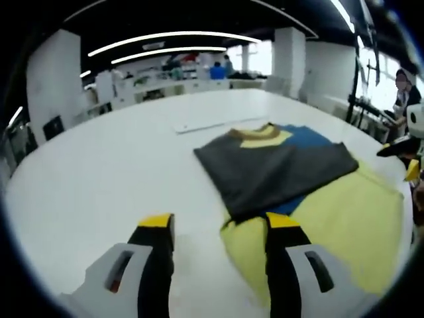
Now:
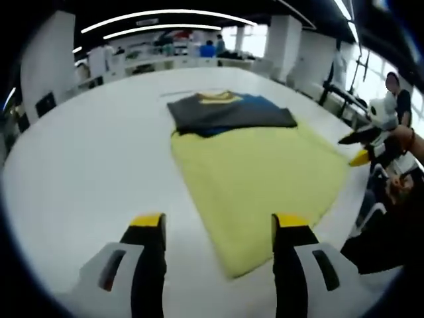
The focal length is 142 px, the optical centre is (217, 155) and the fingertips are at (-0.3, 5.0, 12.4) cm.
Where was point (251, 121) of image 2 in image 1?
[320, 176]
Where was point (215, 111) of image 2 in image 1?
[275, 165]
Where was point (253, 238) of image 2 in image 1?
out of view
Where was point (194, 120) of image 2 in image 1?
[254, 189]
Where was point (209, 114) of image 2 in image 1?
[270, 173]
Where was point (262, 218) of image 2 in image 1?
out of view
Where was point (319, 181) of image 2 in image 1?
out of view
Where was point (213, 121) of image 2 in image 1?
[280, 187]
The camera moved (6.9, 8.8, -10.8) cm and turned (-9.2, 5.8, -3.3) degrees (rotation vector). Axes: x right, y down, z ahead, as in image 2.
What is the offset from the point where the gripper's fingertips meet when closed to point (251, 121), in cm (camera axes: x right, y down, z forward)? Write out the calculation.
In image 1: (320, 176)
Lens distortion: too large to triangulate
Estimated depth: about 30.6 cm
Right of the camera: about 7.7 cm
Down from the camera: about -7.7 cm
Offset = (right, down, depth) - fingertips = (7.7, -7.7, 30.6) - (-0.3, 5.0, 12.4) = (8.0, -12.7, 18.2) cm
Would the fingertips close on that exact spot? no
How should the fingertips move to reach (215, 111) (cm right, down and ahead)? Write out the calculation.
In image 1: (275, 165)
Lens distortion: small
Corrected for the turn = (275, 165) rotated by (9.2, -5.8, 3.3) degrees = (259, 145)
Parallax in x = 259 - 215 = 44 px
Pixels from centre = 259 - 217 = 42 px
Depth = (focal length * move right - pixels from centre * move ahead) / parallax = (142 * 6.9 - 42 * (-10.8)) / 44 = (979.8 - (-453.6)) / 44 = 1433.4 / 44 = 32.6 cm
Right of the camera: about -0.4 cm
Down from the camera: about -10.5 cm
Offset = (right, down, depth) - fingertips = (-0.4, -10.5, 32.6) - (-0.3, 5.0, 12.4) = (-0.1, -15.5, 20.2) cm
Would the fingertips close on that exact spot? no
